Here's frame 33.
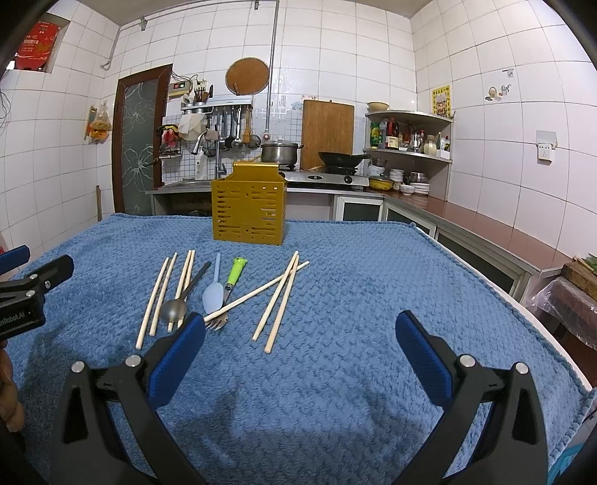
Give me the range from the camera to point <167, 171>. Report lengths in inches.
67.2 inches

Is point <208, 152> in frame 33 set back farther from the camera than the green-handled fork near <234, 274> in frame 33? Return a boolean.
true

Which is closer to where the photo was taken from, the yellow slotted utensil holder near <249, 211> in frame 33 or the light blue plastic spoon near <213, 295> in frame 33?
the light blue plastic spoon

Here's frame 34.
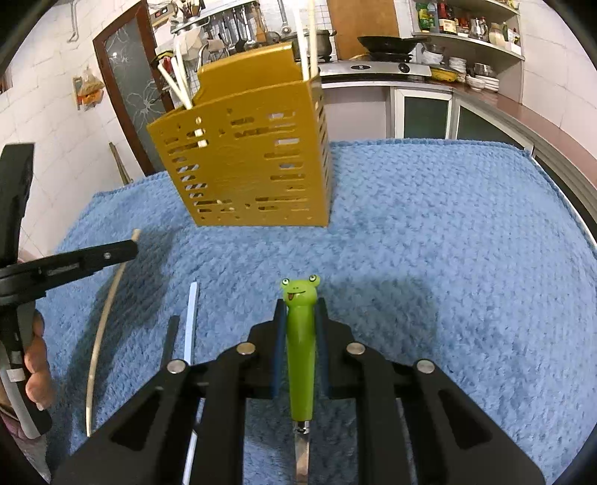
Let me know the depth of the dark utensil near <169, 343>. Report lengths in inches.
6.0 inches

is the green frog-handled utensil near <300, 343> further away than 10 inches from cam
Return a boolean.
false

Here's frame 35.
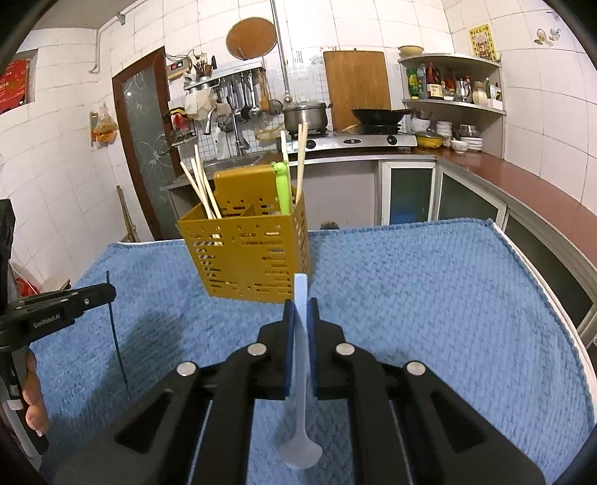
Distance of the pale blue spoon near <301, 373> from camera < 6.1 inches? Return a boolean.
true

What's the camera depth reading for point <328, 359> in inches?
2.9 inches

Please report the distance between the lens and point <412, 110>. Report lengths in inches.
34.6 inches

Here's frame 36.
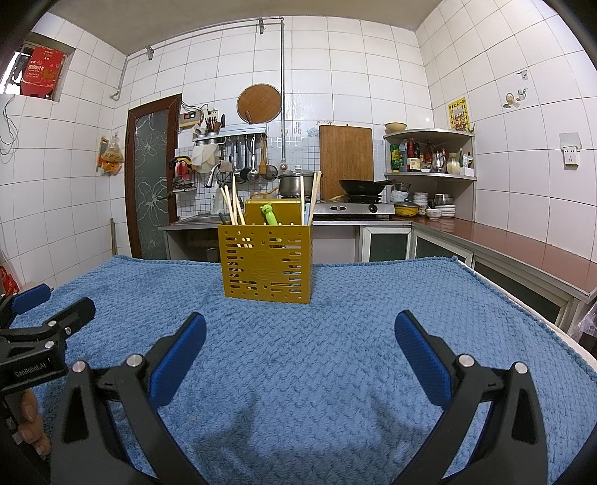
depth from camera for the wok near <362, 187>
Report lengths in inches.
54.4 inches

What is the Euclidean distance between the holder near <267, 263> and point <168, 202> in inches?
72.2 inches

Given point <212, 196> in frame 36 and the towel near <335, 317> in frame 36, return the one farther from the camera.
point <212, 196> in frame 36

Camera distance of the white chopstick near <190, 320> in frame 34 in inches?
6.4 inches

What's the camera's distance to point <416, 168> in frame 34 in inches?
10.2 inches

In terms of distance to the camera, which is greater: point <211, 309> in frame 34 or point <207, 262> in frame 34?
point <207, 262> in frame 34

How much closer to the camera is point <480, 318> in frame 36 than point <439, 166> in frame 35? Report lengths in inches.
26.6 inches

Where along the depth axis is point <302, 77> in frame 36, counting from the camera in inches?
60.6 inches

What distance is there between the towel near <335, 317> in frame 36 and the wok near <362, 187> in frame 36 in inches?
47.5 inches

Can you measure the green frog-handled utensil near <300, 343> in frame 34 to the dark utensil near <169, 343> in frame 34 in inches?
4.6 inches

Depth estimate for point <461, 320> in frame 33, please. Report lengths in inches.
10.0 inches

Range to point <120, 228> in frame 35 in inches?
70.6 inches

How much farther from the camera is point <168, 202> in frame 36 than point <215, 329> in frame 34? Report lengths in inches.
63.5 inches

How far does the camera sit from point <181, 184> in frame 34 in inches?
8.0 inches

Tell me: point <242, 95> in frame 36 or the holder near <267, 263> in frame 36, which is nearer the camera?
the holder near <267, 263> in frame 36

